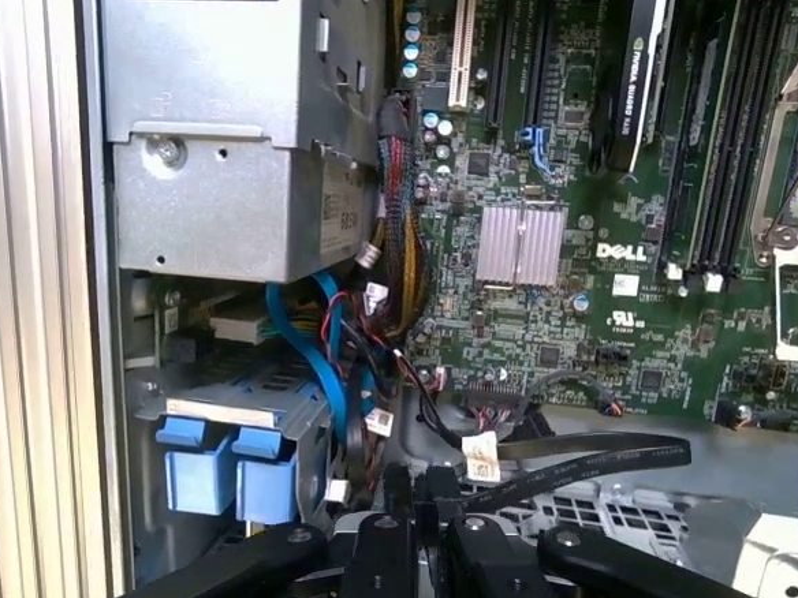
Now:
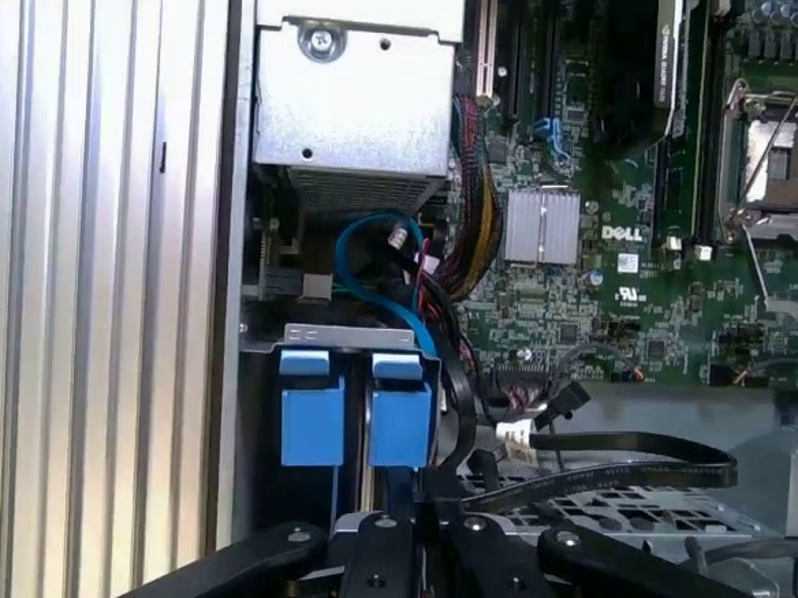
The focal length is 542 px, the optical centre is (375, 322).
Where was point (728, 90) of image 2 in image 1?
[787, 73]
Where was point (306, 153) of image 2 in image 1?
[160, 259]
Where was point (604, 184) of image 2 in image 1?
[604, 197]
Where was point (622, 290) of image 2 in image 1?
[616, 314]
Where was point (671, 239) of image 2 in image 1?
[671, 266]
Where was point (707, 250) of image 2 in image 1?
[716, 280]
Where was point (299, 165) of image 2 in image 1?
[156, 270]
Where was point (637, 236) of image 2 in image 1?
[640, 256]
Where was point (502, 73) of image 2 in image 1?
[481, 75]
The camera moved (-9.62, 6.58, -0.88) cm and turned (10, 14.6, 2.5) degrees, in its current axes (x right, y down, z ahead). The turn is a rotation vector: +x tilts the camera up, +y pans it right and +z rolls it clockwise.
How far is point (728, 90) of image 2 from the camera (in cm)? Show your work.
Match in image 1: (787, 73)
Lens distortion: small
Without the rotation = (787, 73) rotated by (-10, -14.6, -2.5) degrees = (578, 193)
Disparity in x = 578 - 728 = -150 px
Pixels from centre = 578 - 375 = 203 px
Depth = (focal length · move right - pixels from centre · move ahead) / disparity = (542 · (-9.62) - 203 · (-0.88)) / (-150) = (-5214.04 - (-178.64)) / (-150) = -5035.4 / (-150) = 33.6 cm
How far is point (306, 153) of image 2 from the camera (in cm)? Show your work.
Match in image 1: (160, 259)
Lens distortion: small
Without the rotation = (160, 259) rotated by (-10, -14.6, -2.5) degrees = (-22, 366)
Disparity in x = -22 - 306 = -328 px
Pixels from centre = -22 - 375 = -397 px
Depth = (focal length · move right - pixels from centre · move ahead) / disparity = (542 · (-9.62) - (-397) · (-0.88)) / (-328) = (-5214.04 - 349.36) / (-328) = -5563.4 / (-328) = 17.0 cm
